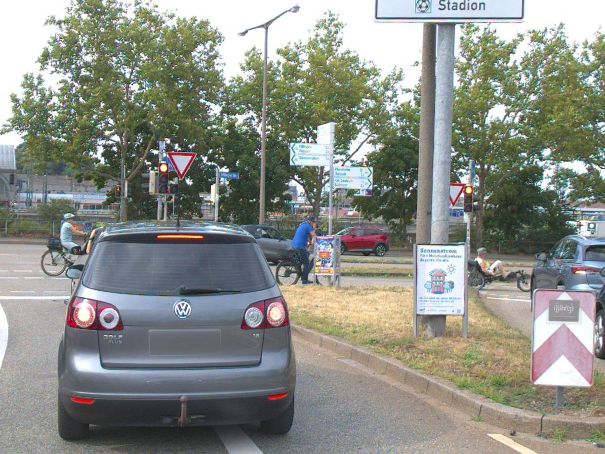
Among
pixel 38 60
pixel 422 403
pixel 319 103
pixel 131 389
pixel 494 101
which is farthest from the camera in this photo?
pixel 494 101

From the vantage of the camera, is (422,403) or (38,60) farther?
(38,60)

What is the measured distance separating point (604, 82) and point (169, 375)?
5849 centimetres

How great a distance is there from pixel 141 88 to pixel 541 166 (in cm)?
2875

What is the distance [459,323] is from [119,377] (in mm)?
7848

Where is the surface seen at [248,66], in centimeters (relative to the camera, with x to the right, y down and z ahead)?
(-309, -864, 4509)

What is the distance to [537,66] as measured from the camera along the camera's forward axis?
51514 mm

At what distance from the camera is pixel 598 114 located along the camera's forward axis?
56831 millimetres

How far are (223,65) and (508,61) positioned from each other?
21.5m

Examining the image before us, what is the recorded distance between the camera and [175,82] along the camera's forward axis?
41809 mm

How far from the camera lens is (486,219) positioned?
55.3 metres

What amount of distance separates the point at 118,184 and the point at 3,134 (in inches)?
338

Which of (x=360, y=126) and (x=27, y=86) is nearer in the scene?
(x=27, y=86)

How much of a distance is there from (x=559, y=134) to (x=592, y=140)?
28.7 ft

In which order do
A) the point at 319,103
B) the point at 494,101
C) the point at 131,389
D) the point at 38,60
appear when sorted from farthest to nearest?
the point at 494,101
the point at 319,103
the point at 38,60
the point at 131,389

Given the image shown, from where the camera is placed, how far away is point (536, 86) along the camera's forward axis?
168 feet

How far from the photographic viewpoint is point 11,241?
129ft

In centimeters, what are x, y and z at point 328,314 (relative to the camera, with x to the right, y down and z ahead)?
(41, 133, 1276)

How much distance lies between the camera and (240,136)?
47.6 meters

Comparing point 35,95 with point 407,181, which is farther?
point 407,181

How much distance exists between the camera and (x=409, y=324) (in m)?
11.4

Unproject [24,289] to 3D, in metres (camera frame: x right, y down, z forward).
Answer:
(-6.30, 1.34, 17.69)

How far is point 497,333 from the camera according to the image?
35.2 feet
